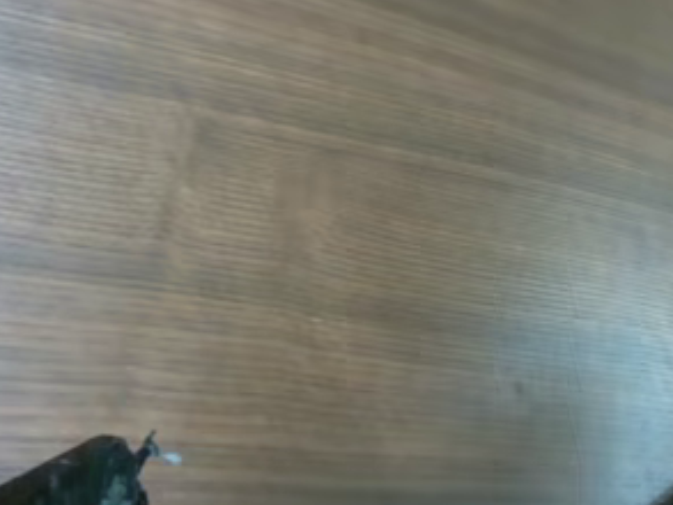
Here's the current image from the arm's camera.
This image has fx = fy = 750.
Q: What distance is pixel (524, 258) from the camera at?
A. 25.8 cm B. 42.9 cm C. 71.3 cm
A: A.
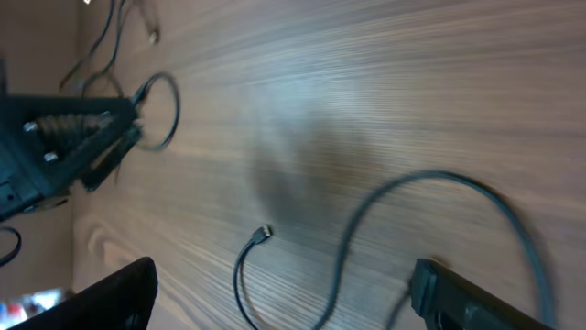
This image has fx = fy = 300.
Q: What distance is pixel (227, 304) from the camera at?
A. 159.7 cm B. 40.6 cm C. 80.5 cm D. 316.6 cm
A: B.
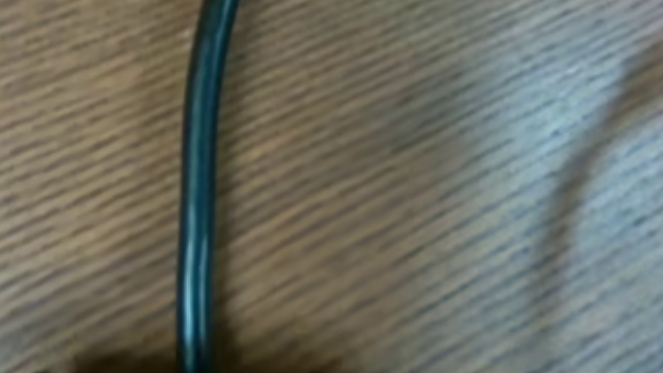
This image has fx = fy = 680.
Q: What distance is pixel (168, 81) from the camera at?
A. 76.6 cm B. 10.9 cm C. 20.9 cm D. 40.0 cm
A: B.
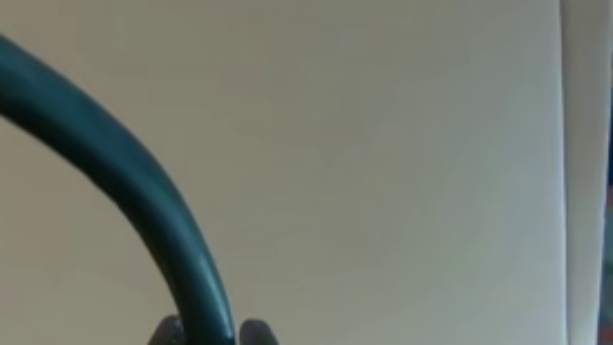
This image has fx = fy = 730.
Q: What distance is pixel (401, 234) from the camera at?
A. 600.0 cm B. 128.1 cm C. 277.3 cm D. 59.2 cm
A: D.
